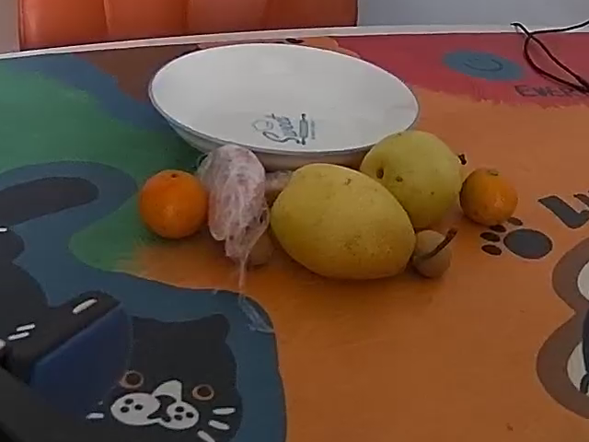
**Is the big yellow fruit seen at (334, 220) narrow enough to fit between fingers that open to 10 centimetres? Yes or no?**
yes

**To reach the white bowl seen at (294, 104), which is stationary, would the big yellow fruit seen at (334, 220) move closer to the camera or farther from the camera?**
farther

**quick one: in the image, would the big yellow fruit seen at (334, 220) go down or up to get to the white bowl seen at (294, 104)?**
up

